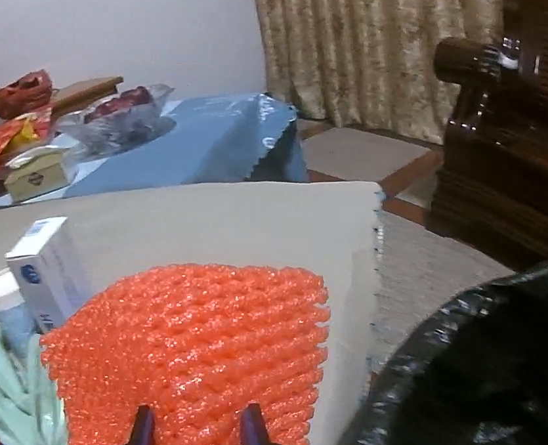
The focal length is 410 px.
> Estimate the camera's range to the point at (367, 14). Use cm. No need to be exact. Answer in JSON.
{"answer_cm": 192}
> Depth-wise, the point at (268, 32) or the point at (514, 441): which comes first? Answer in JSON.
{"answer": "point at (514, 441)"}
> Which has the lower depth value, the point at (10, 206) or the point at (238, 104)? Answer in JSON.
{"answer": "point at (10, 206)"}
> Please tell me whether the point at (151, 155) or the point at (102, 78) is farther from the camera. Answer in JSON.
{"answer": "point at (102, 78)"}
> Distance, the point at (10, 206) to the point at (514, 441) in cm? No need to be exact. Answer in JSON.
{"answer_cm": 82}
